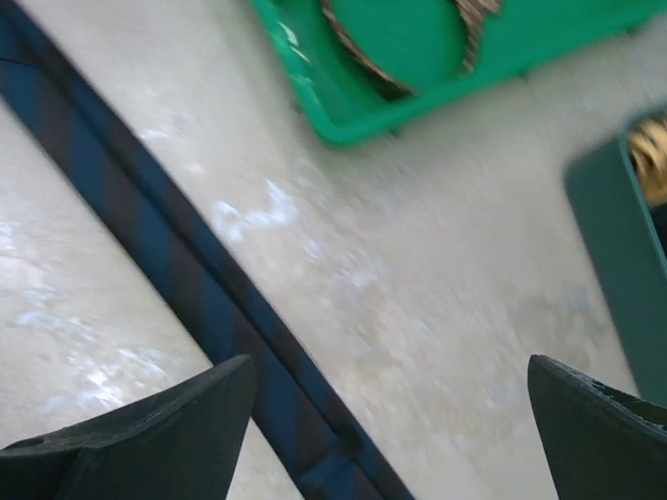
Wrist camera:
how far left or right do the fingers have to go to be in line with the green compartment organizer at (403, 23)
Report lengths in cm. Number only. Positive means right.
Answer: 1.1
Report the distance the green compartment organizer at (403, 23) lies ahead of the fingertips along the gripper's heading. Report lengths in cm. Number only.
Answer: 30.8
